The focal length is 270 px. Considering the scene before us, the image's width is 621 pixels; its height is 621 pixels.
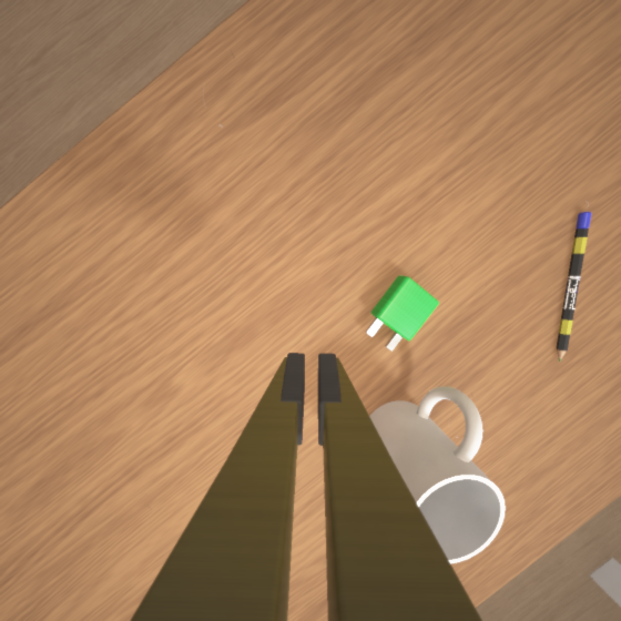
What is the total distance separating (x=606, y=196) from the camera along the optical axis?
9.43 inches

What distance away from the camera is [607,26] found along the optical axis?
213mm

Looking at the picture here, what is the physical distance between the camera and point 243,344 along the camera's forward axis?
223 millimetres

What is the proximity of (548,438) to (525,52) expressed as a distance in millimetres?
349

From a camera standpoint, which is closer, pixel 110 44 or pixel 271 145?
pixel 271 145

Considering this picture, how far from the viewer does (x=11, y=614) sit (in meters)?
0.241

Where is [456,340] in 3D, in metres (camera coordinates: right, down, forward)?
(0.133, 0.028, 0.247)

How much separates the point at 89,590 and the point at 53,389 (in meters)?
0.196

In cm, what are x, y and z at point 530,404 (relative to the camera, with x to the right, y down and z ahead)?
(22.0, 9.4, 27.1)

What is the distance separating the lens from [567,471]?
0.293m

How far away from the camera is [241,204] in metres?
0.203

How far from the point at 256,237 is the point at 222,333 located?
0.081 metres

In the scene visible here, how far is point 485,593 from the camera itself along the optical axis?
1.023ft

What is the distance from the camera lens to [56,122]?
92.2 cm

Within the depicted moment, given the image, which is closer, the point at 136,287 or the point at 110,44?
the point at 136,287

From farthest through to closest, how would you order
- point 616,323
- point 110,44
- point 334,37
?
point 110,44 > point 616,323 > point 334,37

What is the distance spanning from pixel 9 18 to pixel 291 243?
1432mm
